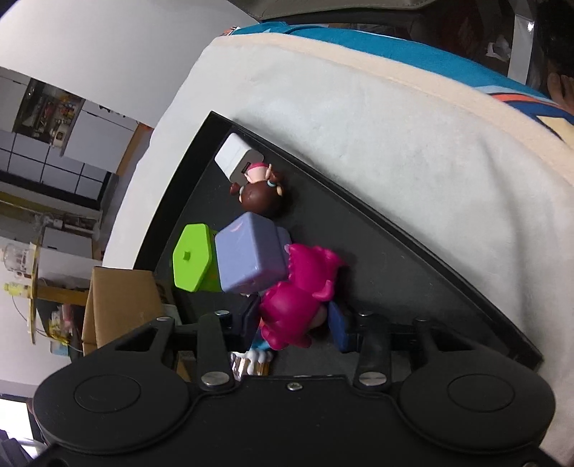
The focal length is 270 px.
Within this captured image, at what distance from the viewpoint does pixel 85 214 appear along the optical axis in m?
2.394

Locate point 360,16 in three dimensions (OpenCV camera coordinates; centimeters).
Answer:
(7.8, -26.9, 23.4)

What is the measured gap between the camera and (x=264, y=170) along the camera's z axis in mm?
186

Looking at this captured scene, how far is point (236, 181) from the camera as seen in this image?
0.217 meters

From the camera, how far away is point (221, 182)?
24.8cm

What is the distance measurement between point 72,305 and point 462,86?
5.894 ft

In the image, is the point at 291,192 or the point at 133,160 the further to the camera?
the point at 133,160

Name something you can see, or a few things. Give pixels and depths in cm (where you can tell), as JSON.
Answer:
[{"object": "pink toy animal", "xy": [301, 286], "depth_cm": 12.4}, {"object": "green hexagonal block", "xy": [189, 256], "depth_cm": 18.2}, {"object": "tray", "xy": [412, 258]}, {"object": "white charger", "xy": [235, 160], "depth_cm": 21.2}, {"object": "purple cube", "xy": [250, 254], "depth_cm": 14.5}]

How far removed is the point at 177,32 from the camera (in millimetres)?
917

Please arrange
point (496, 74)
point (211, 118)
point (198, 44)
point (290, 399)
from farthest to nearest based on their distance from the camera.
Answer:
point (198, 44) → point (211, 118) → point (496, 74) → point (290, 399)

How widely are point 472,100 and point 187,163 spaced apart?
0.272 meters

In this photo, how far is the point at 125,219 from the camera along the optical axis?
0.453 metres

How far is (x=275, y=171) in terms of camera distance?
195 mm

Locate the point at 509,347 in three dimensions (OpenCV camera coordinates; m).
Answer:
(0.096, 0.049, 0.084)

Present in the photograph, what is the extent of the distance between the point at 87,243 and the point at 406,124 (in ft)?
10.315

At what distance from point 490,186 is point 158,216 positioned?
0.315 m

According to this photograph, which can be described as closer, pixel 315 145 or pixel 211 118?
pixel 315 145

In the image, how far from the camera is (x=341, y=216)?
158 mm
